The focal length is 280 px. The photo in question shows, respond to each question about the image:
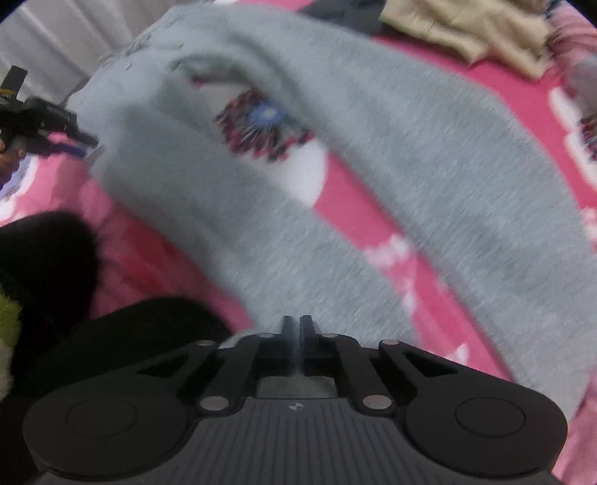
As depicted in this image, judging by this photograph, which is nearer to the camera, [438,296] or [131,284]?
[438,296]

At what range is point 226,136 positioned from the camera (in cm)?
29.8

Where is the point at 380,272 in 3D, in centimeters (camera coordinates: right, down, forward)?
(7.0, 1.1, 23.6)

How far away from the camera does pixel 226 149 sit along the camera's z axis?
292mm

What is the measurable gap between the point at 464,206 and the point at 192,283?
285mm

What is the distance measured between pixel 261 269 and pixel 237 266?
2.4cm

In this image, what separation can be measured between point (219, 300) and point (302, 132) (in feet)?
0.646

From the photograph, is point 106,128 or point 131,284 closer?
point 131,284

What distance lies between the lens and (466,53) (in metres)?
0.253

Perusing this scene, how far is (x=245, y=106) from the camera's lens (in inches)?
11.98

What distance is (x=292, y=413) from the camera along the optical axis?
0.058m

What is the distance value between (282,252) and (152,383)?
7.69 inches

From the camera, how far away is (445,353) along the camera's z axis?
208 millimetres

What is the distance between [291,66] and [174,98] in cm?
17.3

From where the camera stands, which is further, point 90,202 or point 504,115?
point 90,202

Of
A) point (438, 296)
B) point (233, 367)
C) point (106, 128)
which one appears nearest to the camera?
point (233, 367)

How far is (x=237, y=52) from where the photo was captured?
1.040ft

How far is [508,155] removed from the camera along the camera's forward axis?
0.235 m

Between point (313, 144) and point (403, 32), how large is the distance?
10.44 inches

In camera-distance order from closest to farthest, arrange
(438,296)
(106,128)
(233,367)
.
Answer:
(233,367) < (438,296) < (106,128)

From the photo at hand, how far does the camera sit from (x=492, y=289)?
214 mm

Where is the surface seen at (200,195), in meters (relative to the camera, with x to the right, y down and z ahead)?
(-0.106, -0.069, 0.275)

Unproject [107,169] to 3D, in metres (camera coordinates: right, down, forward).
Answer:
(-0.283, -0.133, 0.320)
